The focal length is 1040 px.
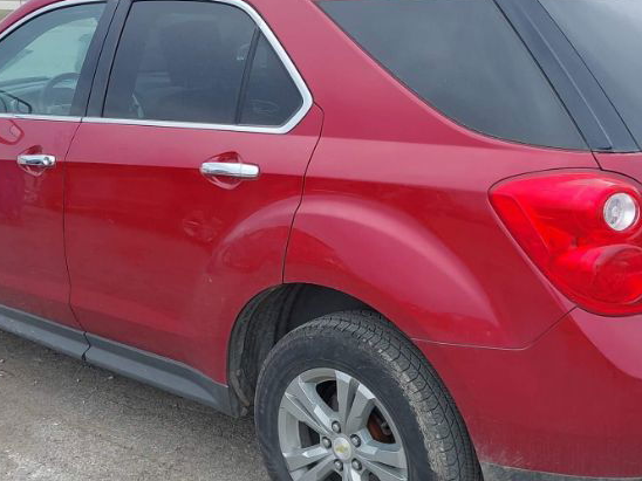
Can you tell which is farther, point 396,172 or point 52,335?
point 52,335

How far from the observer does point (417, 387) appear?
2.96m

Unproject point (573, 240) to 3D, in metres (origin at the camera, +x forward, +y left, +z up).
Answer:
(2.66, -0.64, 0.00)

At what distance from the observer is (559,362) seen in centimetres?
270

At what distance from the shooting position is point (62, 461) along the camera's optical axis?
4.06 meters

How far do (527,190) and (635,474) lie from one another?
0.80 m

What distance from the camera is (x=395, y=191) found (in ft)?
9.68

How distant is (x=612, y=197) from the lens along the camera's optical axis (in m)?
2.64

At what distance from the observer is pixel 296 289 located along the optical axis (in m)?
3.39

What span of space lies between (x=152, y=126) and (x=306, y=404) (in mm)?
1167

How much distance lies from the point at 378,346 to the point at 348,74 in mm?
829

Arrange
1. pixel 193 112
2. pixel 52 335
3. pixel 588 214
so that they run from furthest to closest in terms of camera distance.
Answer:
1. pixel 52 335
2. pixel 193 112
3. pixel 588 214

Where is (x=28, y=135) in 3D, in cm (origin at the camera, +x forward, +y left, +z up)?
(423, 119, 43)

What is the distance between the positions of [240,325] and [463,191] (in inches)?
40.8

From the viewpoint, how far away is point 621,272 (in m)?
2.65

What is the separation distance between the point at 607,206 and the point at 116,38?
213 cm

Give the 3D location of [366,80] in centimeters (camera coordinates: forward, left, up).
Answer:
(312, -13, 48)

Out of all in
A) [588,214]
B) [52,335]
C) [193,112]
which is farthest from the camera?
[52,335]

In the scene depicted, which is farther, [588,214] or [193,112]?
[193,112]

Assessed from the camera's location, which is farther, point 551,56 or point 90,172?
point 90,172

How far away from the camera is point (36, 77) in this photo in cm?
441

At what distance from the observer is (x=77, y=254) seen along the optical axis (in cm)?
404

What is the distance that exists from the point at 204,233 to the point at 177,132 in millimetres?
391
